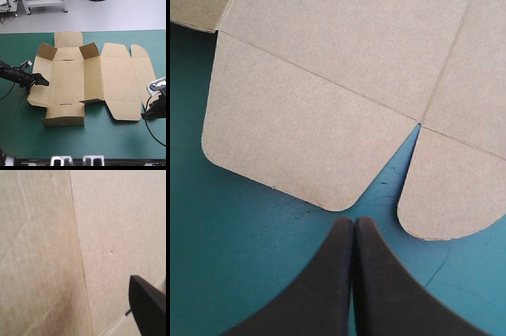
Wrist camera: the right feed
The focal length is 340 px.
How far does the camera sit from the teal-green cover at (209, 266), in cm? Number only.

29.1

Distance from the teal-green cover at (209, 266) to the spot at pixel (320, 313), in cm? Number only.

25.1

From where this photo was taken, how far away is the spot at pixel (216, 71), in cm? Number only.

28.5

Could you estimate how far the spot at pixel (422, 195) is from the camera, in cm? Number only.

28.3

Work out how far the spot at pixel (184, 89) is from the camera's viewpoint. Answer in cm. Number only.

30.4

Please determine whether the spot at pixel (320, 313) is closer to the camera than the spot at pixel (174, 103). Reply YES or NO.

YES

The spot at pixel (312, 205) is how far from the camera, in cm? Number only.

29.1

